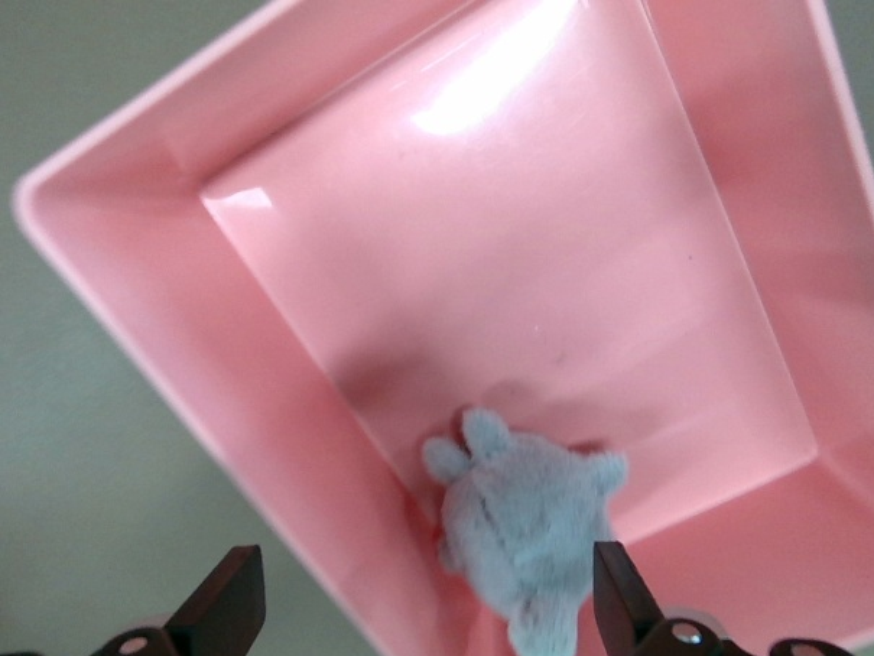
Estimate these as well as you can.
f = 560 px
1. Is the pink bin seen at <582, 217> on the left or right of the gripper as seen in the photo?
Looks like right.
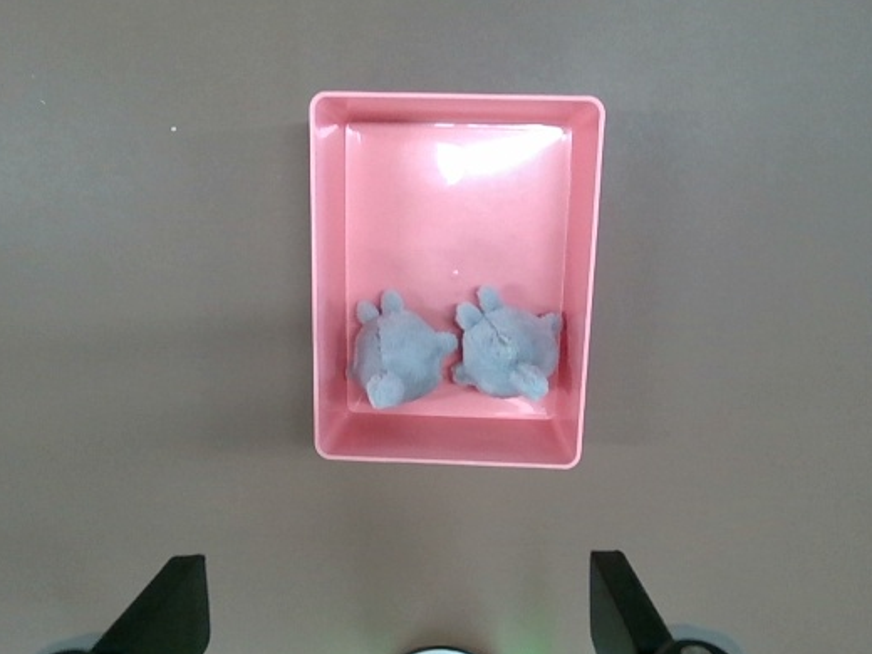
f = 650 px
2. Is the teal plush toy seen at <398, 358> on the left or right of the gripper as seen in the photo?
Looks like left.
